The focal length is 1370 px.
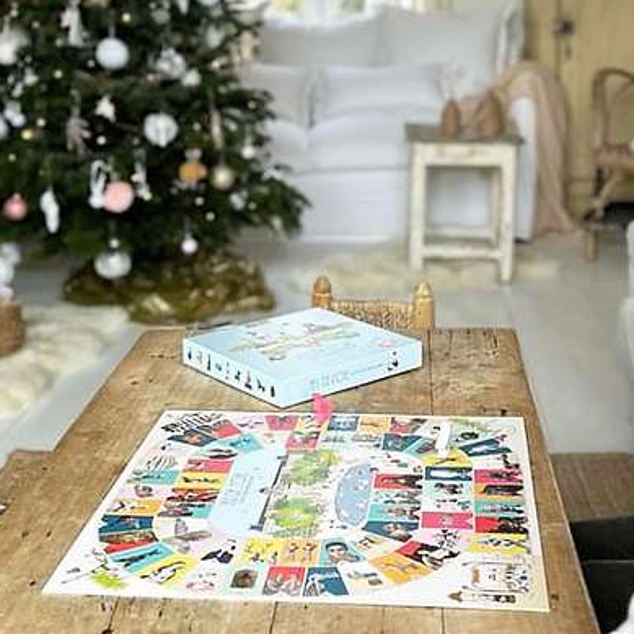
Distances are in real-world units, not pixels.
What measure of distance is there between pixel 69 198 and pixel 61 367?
0.65 m

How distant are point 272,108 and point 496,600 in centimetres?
470

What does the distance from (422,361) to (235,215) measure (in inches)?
95.4

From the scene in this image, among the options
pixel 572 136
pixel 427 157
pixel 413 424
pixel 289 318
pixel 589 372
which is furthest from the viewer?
pixel 572 136

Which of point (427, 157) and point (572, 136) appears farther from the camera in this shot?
point (572, 136)

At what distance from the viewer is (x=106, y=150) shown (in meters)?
4.26

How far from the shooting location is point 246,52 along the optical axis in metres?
6.11

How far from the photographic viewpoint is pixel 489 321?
4.43 metres

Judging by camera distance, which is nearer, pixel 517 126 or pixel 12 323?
pixel 12 323

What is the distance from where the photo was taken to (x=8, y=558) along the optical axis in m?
1.44

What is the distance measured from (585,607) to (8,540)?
2.01 ft

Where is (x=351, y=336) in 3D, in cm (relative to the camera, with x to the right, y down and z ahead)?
(5, 3, 211)

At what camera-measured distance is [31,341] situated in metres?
4.08

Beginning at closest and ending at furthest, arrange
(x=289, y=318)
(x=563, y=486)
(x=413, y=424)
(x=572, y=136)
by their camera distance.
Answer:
(x=413, y=424)
(x=289, y=318)
(x=563, y=486)
(x=572, y=136)

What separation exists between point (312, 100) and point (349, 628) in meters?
4.85

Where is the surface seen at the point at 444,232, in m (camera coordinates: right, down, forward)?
(0.49, -0.32, 5.23)

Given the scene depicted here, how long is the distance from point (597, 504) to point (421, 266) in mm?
2446

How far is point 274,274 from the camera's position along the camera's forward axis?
507 centimetres

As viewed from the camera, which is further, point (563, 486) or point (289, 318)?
point (563, 486)

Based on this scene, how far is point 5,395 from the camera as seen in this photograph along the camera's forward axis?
3.58m

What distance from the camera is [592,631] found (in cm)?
126

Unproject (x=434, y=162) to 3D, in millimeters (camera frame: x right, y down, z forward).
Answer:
(432, -570, 5014)

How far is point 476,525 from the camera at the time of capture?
1.46m
